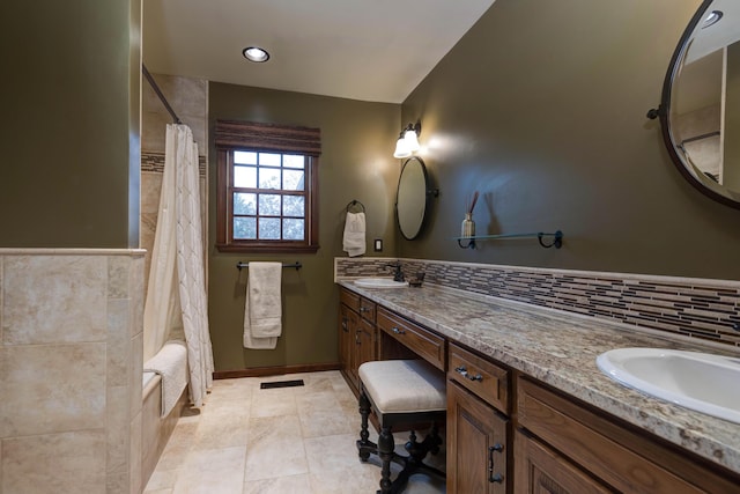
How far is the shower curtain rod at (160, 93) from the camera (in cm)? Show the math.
Edge pixels: (141, 65), (180, 124)
Real size ≈ 46.5 cm
Size in pixels = √((180 − 141)² + (124 − 65)²) = 71 px
Focal length ≈ 340 px
Distance = focal length × real size / size in pixels = 340 × 46.5 / 71 = 222.7 cm
